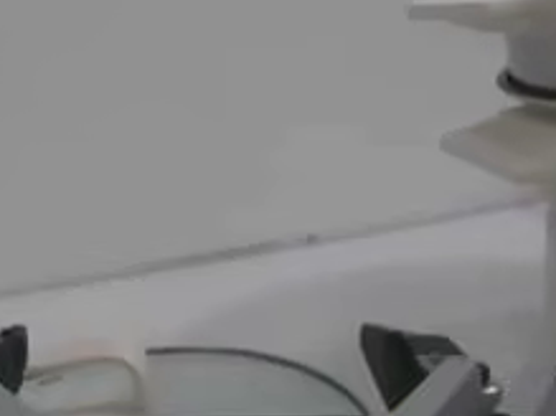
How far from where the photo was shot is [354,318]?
555mm

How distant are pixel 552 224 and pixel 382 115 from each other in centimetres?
32.5

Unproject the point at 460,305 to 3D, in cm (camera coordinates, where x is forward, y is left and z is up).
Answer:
(54.8, -11.1, -6.0)

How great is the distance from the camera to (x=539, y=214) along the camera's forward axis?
27.55 inches

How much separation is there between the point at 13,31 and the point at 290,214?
282mm

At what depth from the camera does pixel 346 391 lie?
0.45 metres

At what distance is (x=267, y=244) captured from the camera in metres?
0.73

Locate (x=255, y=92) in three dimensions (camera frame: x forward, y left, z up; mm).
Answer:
(699, 21, 97)

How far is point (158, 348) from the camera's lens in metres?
0.56

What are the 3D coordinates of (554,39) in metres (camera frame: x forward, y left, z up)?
(0.333, -0.104, 0.065)

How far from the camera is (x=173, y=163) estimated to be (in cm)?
70.9

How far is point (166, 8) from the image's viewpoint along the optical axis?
2.216 ft

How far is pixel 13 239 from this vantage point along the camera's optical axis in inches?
28.08

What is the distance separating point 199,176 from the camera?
71.3 cm

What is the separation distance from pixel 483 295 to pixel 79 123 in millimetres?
350

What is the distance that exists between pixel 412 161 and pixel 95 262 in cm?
28.5
